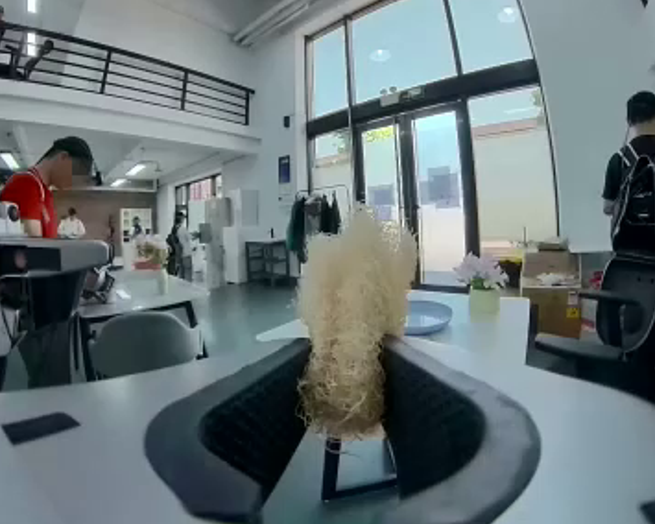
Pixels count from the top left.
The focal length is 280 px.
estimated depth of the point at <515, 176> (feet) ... 8.4
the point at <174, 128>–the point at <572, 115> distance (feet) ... 16.6
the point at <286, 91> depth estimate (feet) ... 13.5
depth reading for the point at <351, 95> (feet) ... 12.0
